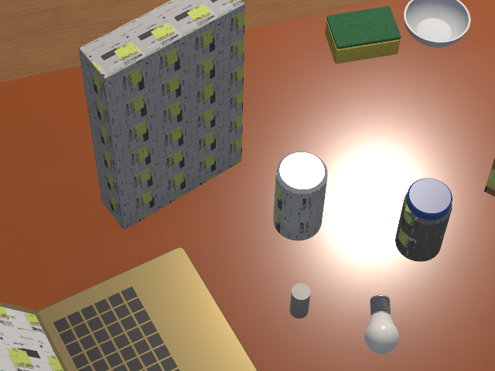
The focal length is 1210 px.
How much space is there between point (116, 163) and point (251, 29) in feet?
1.409

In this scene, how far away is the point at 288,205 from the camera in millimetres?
1562

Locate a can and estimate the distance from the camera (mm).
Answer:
(299,195), 1536 mm

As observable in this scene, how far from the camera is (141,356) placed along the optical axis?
1517mm

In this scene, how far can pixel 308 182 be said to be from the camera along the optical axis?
5.041ft

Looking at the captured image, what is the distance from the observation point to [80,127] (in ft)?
5.678

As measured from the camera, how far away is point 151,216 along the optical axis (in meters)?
1.648

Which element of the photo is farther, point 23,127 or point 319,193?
point 23,127

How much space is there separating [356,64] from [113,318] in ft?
1.803

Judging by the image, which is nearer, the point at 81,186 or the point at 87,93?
the point at 87,93

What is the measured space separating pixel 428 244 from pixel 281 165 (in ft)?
0.718

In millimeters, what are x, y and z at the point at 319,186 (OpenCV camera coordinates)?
(91, 1, 1536)

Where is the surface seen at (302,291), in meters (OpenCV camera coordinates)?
(0.069, 0.133, 1.531)

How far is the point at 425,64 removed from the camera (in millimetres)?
1807

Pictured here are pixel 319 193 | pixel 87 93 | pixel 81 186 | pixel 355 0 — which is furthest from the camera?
pixel 355 0

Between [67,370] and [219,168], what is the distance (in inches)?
14.07

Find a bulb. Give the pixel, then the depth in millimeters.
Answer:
(380, 327), 1512 millimeters

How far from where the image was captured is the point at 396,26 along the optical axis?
1794 mm

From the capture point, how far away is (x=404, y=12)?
181.6 centimetres
